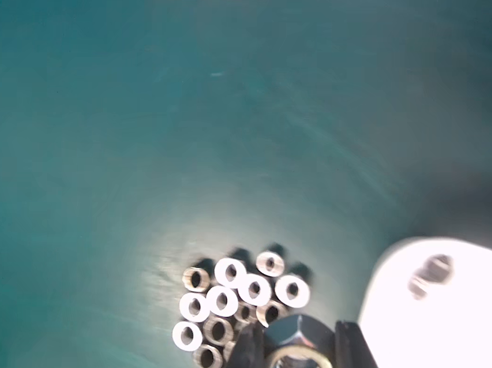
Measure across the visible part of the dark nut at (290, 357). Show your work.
Physical size ≈ 1.7 cm
Edges: (266, 357), (333, 357)
Size in pixels = 333 - 266 = 67 px
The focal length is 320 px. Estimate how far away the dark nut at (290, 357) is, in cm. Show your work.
Depth = focal length × physical size / size in pixels = 320 × 1.7 / 67 = 8.1 cm
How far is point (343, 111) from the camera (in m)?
0.270
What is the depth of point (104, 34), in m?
0.313
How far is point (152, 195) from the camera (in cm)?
29.8
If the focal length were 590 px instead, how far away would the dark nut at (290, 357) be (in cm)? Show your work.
Depth = focal length × physical size / size in pixels = 590 × 1.7 / 67 = 15.0 cm
